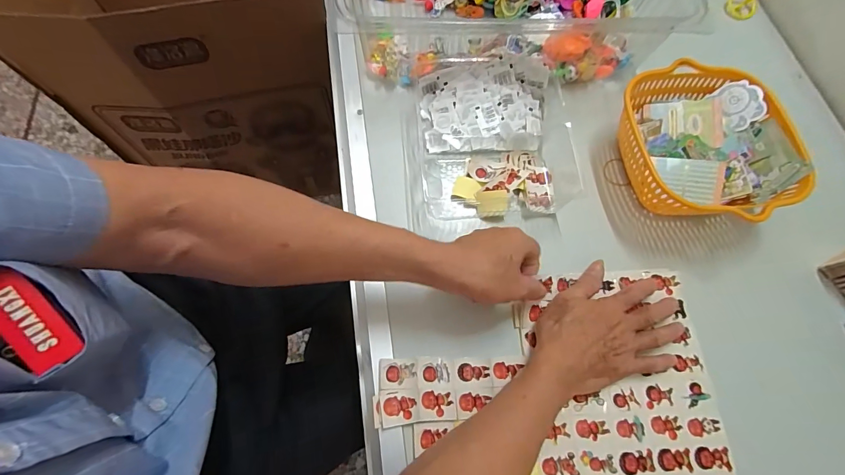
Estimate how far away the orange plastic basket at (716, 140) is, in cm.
47.8
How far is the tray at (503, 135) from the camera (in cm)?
48.6
